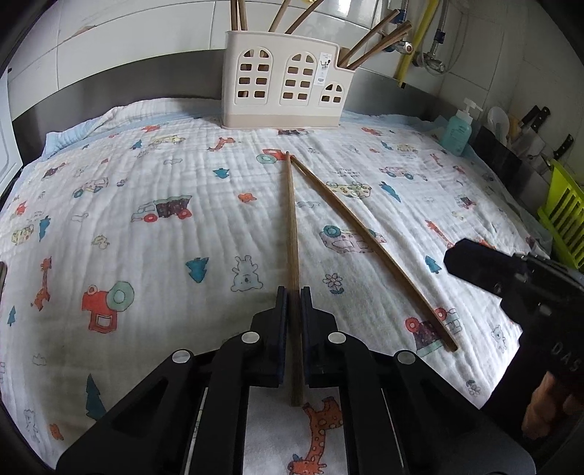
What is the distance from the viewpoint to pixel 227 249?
146 mm

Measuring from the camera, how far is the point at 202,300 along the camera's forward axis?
0.388 ft

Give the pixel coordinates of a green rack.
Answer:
(562, 216)

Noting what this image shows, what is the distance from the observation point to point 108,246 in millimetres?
125

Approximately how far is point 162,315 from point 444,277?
209 millimetres

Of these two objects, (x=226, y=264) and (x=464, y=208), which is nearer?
(x=226, y=264)

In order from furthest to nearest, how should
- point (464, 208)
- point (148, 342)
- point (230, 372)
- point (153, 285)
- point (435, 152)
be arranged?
point (435, 152) > point (464, 208) > point (153, 285) > point (148, 342) > point (230, 372)

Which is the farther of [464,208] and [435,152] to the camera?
[435,152]

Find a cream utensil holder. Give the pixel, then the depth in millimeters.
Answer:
(285, 84), 250 millimeters

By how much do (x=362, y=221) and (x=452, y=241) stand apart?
0.110 m

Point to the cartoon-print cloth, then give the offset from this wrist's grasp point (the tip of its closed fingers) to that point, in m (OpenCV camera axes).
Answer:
(146,183), offset (-0.141, -0.085, 0.046)

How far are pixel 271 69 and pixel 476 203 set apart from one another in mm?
359

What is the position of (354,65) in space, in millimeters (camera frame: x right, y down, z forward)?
(90, -255, 256)

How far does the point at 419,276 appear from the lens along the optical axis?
0.509 feet

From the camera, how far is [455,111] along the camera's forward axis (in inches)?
18.16

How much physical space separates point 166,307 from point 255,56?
28.1cm

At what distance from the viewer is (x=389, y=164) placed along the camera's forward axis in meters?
0.285

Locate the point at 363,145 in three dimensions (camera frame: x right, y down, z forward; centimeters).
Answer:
(10.4, -13.6, 30.9)

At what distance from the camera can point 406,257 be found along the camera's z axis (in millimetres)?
166

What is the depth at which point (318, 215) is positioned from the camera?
0.598 feet
